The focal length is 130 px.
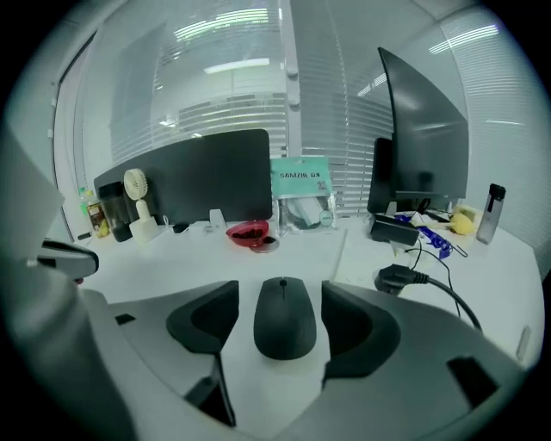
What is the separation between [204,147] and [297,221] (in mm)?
297

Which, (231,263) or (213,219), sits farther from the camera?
(213,219)

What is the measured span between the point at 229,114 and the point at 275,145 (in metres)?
0.17

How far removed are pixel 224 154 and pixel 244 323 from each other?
33.8 cm

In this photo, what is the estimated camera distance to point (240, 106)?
0.972ft

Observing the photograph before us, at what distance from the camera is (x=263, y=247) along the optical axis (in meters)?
0.27

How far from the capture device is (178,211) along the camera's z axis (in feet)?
1.11

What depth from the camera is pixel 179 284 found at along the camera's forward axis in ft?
0.57

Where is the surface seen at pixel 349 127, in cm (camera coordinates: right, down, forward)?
(21.1, -27.7, 31.3)

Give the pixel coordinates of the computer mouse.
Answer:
(284,319)

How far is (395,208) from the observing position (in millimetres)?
369

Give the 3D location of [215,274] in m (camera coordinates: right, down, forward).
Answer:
(-0.107, 0.094, 0.201)

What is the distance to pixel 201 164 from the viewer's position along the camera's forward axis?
0.29 meters

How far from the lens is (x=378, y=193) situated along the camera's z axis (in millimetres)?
349

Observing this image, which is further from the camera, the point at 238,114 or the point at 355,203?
the point at 355,203

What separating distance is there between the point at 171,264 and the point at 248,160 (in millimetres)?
290

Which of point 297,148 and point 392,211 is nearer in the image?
point 297,148

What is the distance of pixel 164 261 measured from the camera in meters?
0.22
